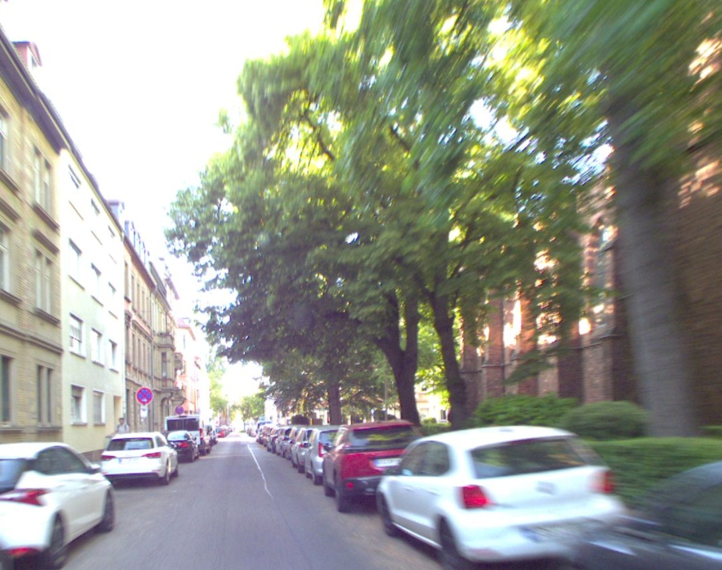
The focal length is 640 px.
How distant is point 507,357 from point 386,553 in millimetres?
39781

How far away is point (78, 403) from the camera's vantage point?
2382cm

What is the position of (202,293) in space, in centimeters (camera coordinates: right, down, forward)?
(-781, 31, 3062)

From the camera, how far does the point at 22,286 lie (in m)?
17.8

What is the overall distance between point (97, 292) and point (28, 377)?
38.4 ft

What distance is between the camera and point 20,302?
17.0m

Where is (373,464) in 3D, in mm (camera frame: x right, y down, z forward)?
(175, 2990, 10746)

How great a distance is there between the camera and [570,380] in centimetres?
3636

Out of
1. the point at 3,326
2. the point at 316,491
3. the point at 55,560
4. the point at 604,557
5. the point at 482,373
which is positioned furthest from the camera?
the point at 482,373

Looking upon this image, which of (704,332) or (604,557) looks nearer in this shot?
(604,557)

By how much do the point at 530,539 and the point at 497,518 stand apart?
34 centimetres

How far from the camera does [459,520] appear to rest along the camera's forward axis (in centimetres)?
629

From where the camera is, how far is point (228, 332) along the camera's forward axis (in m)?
29.2

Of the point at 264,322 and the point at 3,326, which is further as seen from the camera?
the point at 264,322

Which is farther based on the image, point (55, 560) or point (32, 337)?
point (32, 337)

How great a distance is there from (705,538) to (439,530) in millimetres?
3588

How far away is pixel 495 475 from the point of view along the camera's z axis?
20.7 ft

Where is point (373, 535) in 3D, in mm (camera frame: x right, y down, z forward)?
(157, 3423, 8692)

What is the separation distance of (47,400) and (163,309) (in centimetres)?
3453

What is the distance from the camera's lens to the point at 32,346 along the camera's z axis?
17944 mm

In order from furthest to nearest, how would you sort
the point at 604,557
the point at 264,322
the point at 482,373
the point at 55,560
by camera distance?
the point at 482,373, the point at 264,322, the point at 55,560, the point at 604,557

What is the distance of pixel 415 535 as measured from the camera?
7531 millimetres

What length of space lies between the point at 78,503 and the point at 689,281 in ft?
63.5
